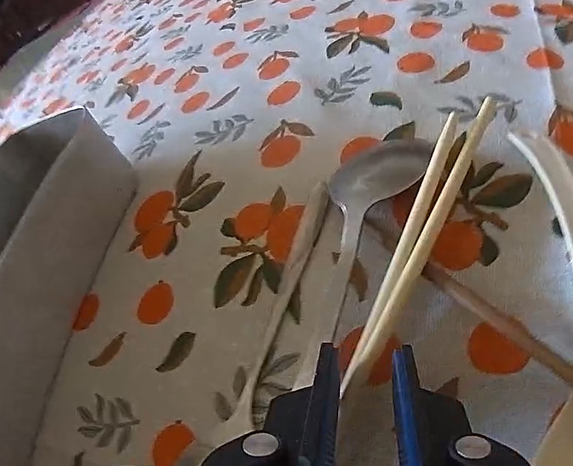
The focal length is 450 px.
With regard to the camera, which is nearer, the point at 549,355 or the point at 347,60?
the point at 549,355

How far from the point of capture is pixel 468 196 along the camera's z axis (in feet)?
0.524

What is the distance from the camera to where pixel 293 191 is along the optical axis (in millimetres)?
198

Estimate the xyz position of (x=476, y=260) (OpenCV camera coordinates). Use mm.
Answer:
(65, 9, 143)

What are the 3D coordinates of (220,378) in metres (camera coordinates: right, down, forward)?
(-0.025, 0.052, 0.157)

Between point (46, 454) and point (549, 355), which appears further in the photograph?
point (46, 454)

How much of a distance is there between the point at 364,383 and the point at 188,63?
0.948ft

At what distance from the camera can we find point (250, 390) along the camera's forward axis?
5.88 inches

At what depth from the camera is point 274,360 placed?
153 mm

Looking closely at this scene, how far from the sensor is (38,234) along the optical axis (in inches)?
7.46

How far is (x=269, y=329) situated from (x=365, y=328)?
1.45 inches

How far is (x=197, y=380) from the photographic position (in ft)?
0.526

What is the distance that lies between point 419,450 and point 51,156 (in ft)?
0.973

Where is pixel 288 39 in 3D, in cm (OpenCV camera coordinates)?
(-0.2, -13.4, 29.2)

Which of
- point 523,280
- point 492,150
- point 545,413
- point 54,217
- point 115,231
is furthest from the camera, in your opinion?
point 115,231

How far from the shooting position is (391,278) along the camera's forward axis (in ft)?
0.483

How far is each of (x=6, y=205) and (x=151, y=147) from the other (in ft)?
0.404

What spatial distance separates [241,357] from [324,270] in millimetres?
45

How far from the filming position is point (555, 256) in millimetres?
131

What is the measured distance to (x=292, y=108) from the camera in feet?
0.779

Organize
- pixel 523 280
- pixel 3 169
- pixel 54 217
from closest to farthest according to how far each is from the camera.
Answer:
pixel 523 280, pixel 54 217, pixel 3 169

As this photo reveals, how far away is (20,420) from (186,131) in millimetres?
187
